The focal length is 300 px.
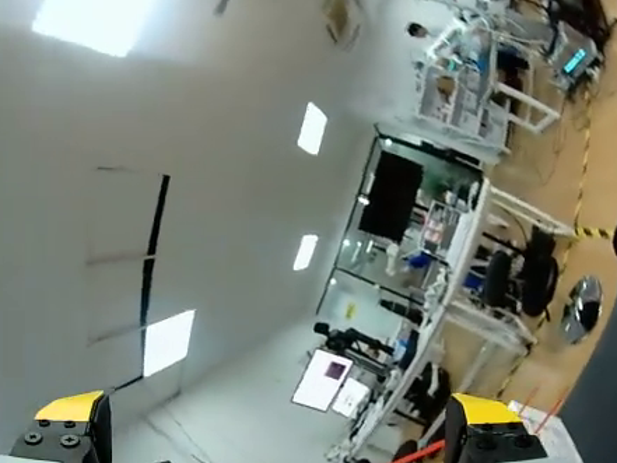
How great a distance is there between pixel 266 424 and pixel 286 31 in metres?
4.176

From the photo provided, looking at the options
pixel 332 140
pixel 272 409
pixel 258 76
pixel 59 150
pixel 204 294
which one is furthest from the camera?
pixel 332 140

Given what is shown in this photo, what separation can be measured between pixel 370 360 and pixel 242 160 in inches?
96.65

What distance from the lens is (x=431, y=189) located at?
5519 millimetres

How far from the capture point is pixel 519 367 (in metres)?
1.439

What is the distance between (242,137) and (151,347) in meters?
2.009

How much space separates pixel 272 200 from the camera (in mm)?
3325

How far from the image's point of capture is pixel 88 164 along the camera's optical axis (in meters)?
1.248

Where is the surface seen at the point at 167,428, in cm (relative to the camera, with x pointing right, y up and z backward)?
(-139.4, -194.8, -221.5)

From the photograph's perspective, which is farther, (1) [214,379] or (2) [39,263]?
(1) [214,379]

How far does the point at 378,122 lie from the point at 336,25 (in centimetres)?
189.0

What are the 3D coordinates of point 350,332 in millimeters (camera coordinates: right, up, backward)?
(508, -1165, -3299)

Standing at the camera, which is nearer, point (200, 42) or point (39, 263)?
point (39, 263)

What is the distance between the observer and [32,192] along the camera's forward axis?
37.92 inches

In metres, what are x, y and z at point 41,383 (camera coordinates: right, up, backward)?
(-1.725, -0.926, -1.117)

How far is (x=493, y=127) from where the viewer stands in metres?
3.482

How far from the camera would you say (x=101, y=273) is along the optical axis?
152.3 centimetres

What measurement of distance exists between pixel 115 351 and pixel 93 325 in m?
0.380

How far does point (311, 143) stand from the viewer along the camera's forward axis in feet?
12.212

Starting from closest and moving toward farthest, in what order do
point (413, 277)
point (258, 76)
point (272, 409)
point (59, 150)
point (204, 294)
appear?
1. point (59, 150)
2. point (258, 76)
3. point (204, 294)
4. point (272, 409)
5. point (413, 277)

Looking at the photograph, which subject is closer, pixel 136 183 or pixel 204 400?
pixel 136 183

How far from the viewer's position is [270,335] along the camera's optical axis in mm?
4846

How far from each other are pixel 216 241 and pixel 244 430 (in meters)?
2.054
